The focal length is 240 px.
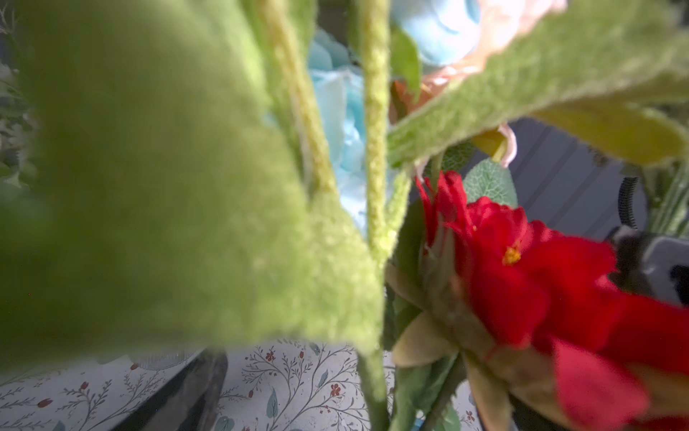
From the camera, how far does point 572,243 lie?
78 mm

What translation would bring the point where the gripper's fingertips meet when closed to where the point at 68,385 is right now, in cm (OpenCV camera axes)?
(-30.1, 12.2, 16.8)

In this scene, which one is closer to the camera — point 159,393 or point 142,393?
point 159,393

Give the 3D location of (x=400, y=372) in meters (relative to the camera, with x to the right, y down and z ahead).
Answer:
(0.020, 0.054, 0.088)

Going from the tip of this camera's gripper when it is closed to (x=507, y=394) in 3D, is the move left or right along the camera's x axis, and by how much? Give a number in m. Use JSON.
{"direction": "right", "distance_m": 0.047}

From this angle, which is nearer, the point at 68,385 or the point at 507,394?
the point at 507,394

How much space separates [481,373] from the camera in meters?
0.078

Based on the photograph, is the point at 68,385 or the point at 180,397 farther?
the point at 68,385

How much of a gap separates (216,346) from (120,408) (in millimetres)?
341

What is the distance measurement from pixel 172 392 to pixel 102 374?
1.108ft

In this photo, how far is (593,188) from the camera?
47.1 cm

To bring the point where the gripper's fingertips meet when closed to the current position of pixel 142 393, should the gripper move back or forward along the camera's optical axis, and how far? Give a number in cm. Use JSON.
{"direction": "forward", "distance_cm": 18.5}

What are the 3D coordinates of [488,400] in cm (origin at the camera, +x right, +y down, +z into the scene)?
(4.4, 5.3, 7.4)

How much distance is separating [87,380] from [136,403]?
61 mm

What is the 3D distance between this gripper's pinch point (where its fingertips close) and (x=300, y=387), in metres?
0.310

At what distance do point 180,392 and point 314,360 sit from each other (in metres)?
0.349

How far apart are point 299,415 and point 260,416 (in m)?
0.049

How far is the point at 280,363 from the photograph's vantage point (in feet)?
1.173

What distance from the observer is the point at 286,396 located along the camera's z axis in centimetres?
32.7

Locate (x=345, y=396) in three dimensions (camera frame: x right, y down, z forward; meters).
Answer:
(0.000, 0.248, 0.353)

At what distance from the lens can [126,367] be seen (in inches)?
11.47

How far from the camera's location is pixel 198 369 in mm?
79

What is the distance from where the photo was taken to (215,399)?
0.287 feet

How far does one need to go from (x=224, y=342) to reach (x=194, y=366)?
1.49 inches

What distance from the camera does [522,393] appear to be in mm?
65
